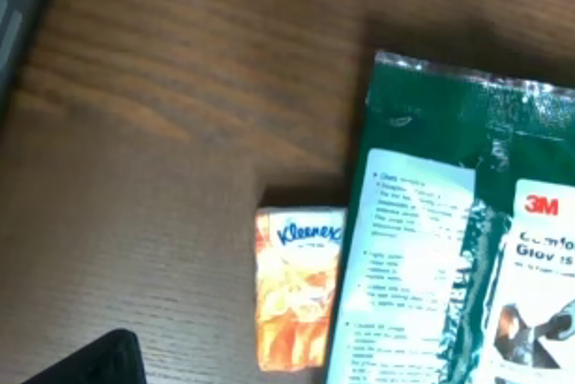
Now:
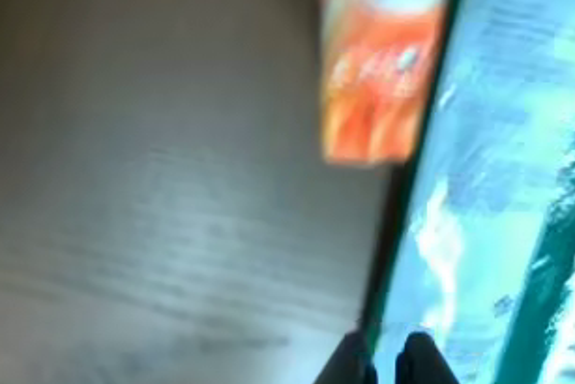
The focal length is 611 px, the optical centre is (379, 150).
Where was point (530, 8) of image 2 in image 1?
[395, 259]
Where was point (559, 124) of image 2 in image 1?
[425, 335]
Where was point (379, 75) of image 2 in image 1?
[297, 306]
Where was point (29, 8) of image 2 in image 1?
[50, 269]
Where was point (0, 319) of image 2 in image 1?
out of view
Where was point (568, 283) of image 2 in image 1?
out of view
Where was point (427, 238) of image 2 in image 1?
out of view
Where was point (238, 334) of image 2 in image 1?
out of view
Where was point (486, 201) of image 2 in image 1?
out of view
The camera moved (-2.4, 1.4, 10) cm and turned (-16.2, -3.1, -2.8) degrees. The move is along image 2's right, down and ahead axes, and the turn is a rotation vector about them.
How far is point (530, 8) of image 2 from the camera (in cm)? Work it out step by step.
Same point in image 1: (395, 259)
Lens distortion: small
With the camera's turn undone = (395, 259) rotated by (16.2, 3.1, 2.8) degrees = (427, 86)
Disparity in x = 427 − 530 = -103 px
Pixels from centre = 427 − 379 = 48 px
Depth = (focal length × move right − pixels from centre × move ahead) / disparity = (611 × (-2.4) − 48 × 10) / (-103) = (-1466.4 − 480) / (-103) = -1946.4 / (-103) = 18.9 cm
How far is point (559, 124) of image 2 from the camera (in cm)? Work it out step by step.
Same point in image 1: (425, 335)
Lens distortion: small
With the camera's turn undone = (425, 335) rotated by (16.2, 3.1, 2.8) degrees = (451, 160)
Disparity in x = 451 − 559 = -108 px
Pixels from centre = 451 − 379 = 72 px
Depth = (focal length × move right − pixels from centre × move ahead) / disparity = (611 × (-2.4) − 72 × 10) / (-108) = (-1466.4 − 720) / (-108) = -2186.4 / (-108) = 20.2 cm
